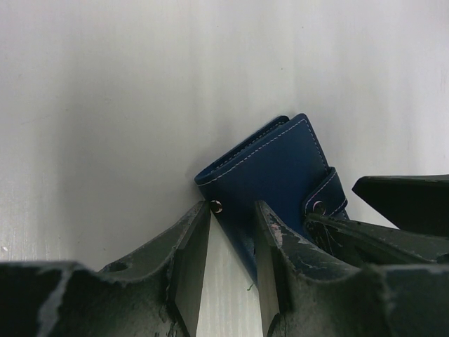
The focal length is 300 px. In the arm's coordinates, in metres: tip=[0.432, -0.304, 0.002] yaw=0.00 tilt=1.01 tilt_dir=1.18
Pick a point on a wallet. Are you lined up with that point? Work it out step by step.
Wallet: pixel (273, 170)
Where the gripper would land if lowered vertically: (228, 207)
Gap right in the picture ≈ 0.022 m
Gap up in the picture ≈ 0.018 m
Picture right, in the arm's axes = (cos(yaw), sin(yaw)) = (cos(0.00), sin(0.00)) = (1.000, 0.000)
Picture up, in the arm's axes = (-sin(yaw), cos(yaw)) = (0.000, 1.000)
Move = gap right × picture right + gap up × picture up = 0.022 × (1.000, 0.000) + 0.018 × (0.000, 1.000) = (0.022, 0.018) m
Goal = tip + move = (0.432, -0.304) + (0.022, 0.018) = (0.454, -0.286) m
Distance to move = √(0.022² + 0.018²) = 0.028 m
Lined up (within 0.02 m)? 0.028 ≥ 0.02, so no
